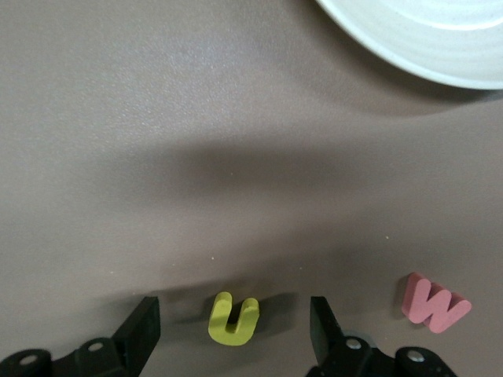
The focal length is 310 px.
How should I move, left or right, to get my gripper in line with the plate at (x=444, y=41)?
right
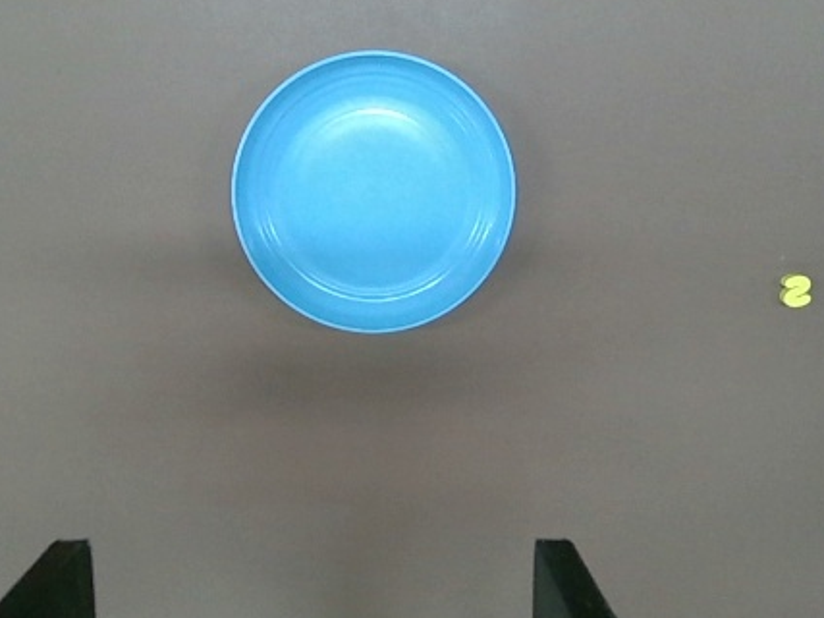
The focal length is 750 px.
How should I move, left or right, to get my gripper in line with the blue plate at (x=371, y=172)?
right
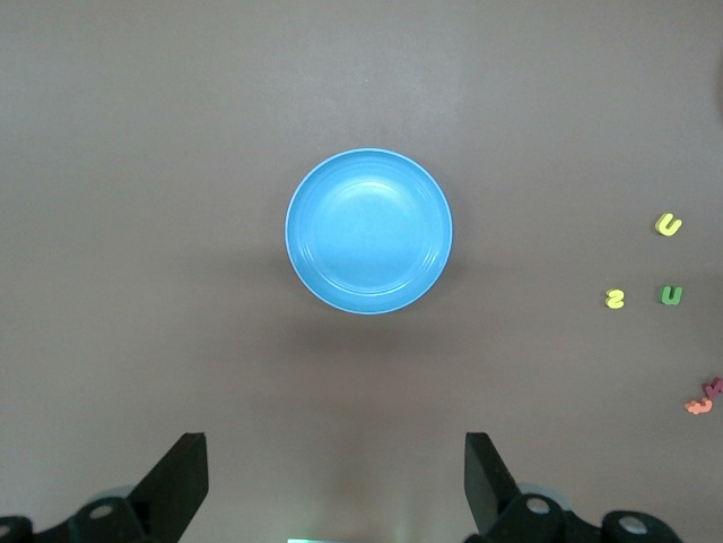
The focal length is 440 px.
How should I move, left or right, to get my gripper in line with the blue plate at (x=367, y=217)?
right
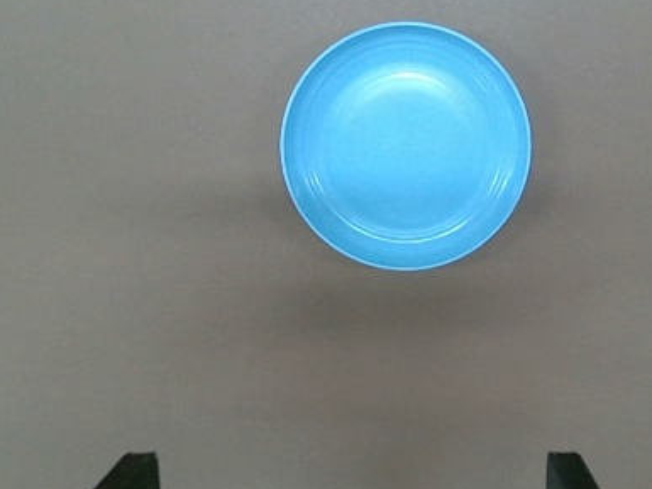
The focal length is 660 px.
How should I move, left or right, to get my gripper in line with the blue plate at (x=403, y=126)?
right
